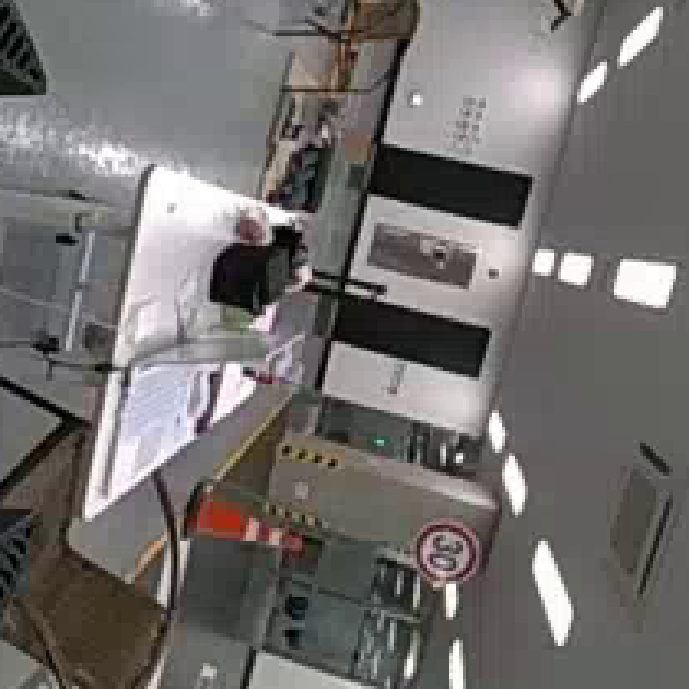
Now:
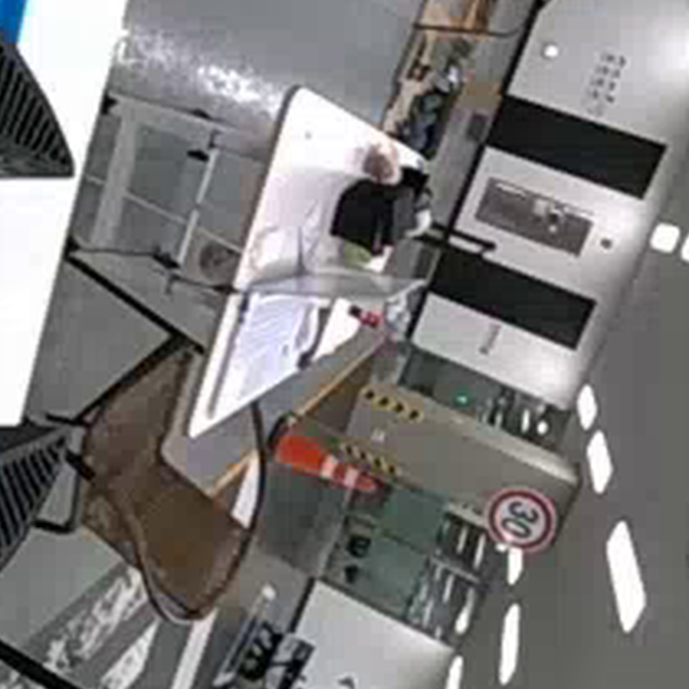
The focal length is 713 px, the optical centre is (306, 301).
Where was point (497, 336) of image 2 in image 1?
[402, 375]
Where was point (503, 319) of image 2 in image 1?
[406, 358]
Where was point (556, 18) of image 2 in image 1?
[414, 71]
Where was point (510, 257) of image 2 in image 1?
[402, 297]
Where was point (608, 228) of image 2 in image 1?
[492, 258]
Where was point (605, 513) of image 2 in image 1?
[525, 534]
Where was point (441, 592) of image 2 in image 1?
[385, 641]
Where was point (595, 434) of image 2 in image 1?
[508, 458]
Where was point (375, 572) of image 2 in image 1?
[317, 632]
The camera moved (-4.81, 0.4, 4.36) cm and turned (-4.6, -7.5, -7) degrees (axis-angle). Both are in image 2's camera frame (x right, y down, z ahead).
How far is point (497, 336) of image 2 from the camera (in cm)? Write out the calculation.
Match in image 1: (402, 375)
Lens distortion: small
With the camera's turn undone = (402, 375) rotated by (4.6, 7.5, 7) degrees = (492, 336)
Shift in x = 492 - 497 = -5 px, too small to triangulate
Estimated depth: about 872.2 cm
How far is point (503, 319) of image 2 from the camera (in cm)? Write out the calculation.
Match in image 1: (406, 358)
Lens distortion: small
With the camera's turn undone = (406, 358) rotated by (4.6, 7.5, 7) degrees = (498, 319)
Shift in x = 498 - 503 = -5 px, too small to triangulate
Estimated depth: about 868.9 cm
